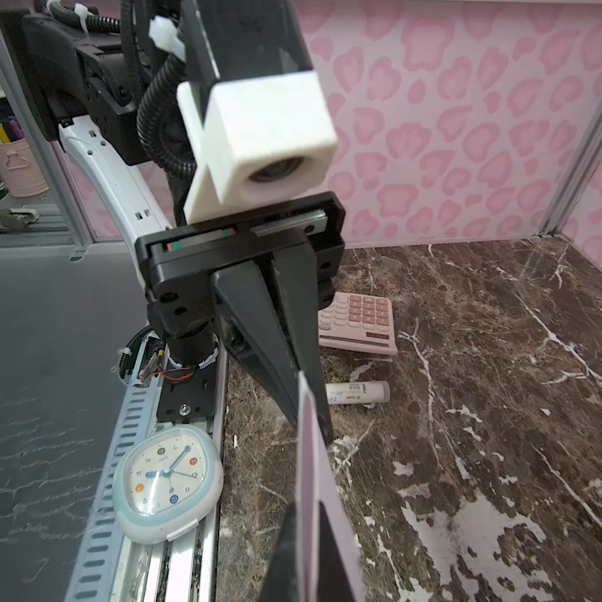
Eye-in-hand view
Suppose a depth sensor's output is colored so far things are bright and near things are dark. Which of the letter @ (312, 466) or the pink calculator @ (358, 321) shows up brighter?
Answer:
the pink calculator
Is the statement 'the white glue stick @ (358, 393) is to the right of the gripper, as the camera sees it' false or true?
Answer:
true
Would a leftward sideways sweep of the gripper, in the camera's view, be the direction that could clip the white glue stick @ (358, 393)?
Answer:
no
